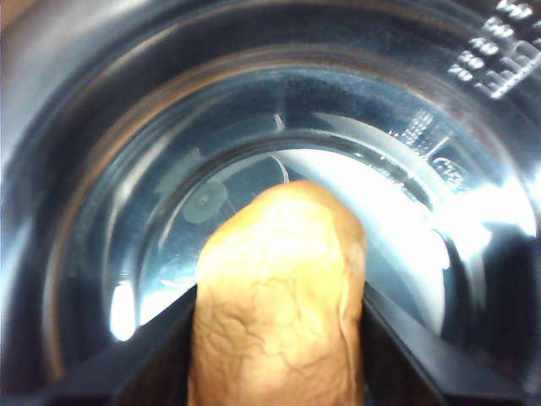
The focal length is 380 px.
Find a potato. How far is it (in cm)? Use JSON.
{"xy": [281, 270], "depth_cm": 9.3}
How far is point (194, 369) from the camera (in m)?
0.091
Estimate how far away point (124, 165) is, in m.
0.152
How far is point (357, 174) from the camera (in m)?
0.159
